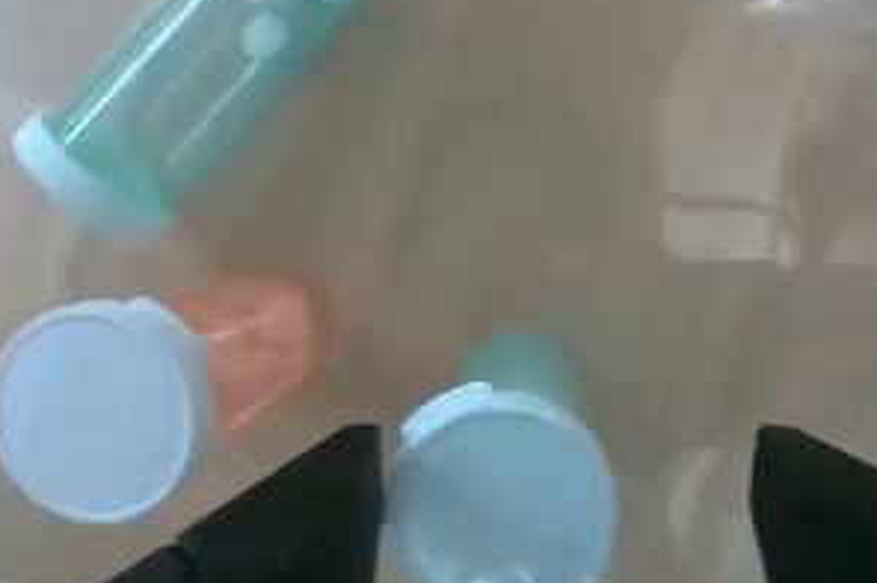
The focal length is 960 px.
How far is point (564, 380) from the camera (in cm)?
17.4
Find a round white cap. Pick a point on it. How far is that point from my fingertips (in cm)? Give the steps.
Where the fingertips would meet: at (586, 474), depth ~ 11.0 cm
Round white cap: at (125, 223), depth ~ 16.0 cm
Ahead = object depth - fingertip depth = 16.0 - 11.0 = 5.0 cm
Right of the fingertips ~ -7.2 cm
Down from the fingertips ~ -3.3 cm
Total distance = sqrt(ahead**2 + right**2 + down**2) = sqrt(5.0**2 + (-7.2)**2 + (-3.3)**2) = 9.4 cm
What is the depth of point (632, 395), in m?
0.173
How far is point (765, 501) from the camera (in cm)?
10.3
